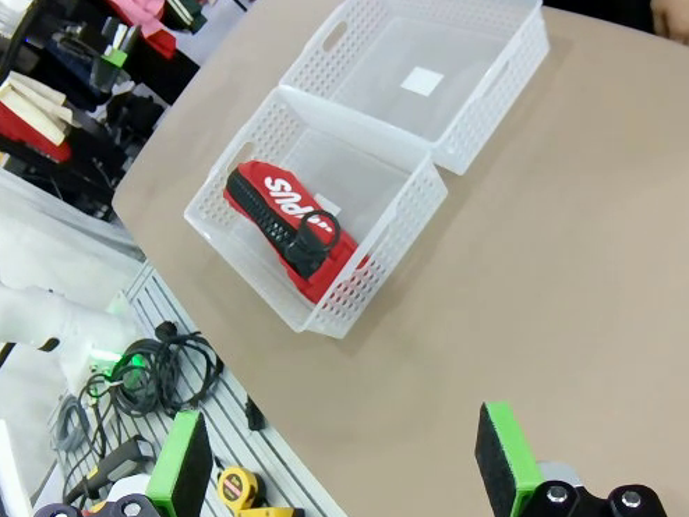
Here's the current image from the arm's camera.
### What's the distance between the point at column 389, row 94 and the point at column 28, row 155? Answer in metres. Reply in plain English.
Roughly 1.804 metres in a straight line.

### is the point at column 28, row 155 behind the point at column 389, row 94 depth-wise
yep

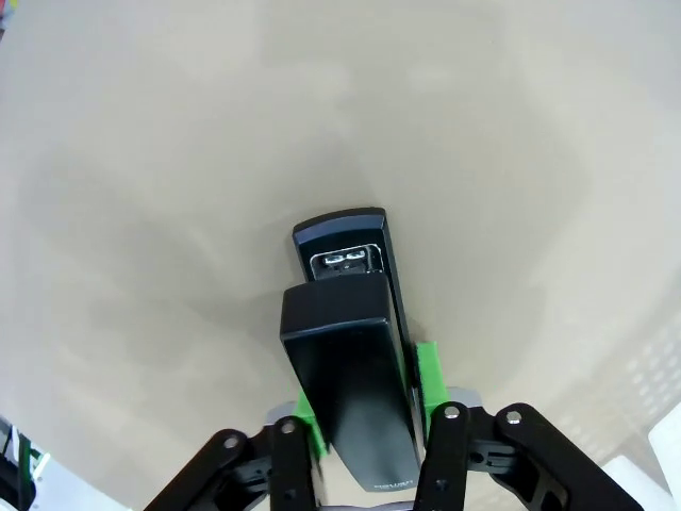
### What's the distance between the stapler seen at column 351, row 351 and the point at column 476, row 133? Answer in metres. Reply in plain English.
Roughly 0.082 metres in a straight line.

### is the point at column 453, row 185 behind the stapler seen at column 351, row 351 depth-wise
yep

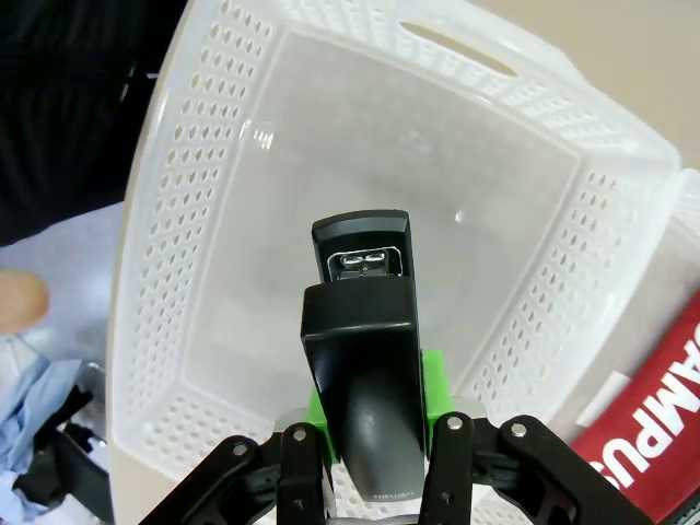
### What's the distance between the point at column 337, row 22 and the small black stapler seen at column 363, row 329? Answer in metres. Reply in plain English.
Roughly 0.149 metres in a straight line.

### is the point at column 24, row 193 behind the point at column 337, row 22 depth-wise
yep

